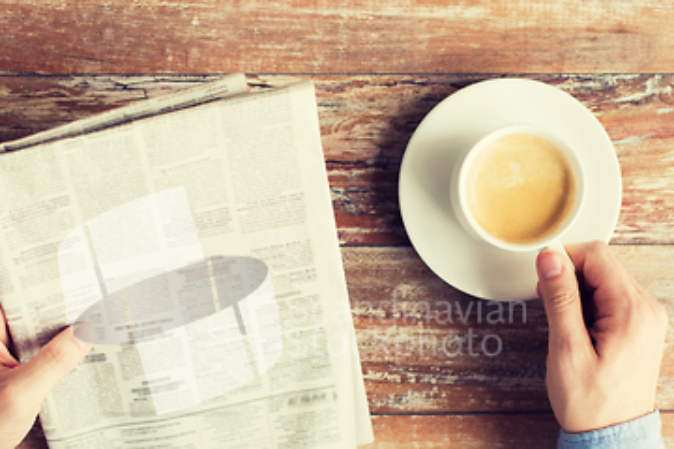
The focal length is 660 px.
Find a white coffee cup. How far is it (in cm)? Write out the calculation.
Position in the image: (521, 174)
Edges: (450, 191), (585, 180)
Apparent size = √((585 - 450)² + (191 - 180)²) = 135 px
Actual size ≈ 8.9 cm
Depth = focal length × actual size / apparent size = 660 × 8.9 / 135 = 43.5 cm
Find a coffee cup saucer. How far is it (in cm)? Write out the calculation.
Position in the image: (457, 141)
Edges: (420, 255), (583, 105)
Apparent size = √((583 - 420)² + (255 - 105)²) = 222 px
Actual size ≈ 15.0 cm
Depth = focal length × actual size / apparent size = 660 × 15.0 / 222 = 44.6 cm
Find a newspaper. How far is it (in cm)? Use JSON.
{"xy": [180, 296], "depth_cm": 44.8}
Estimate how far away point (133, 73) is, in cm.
46.5
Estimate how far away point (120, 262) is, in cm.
43.7
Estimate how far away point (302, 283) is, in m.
0.452
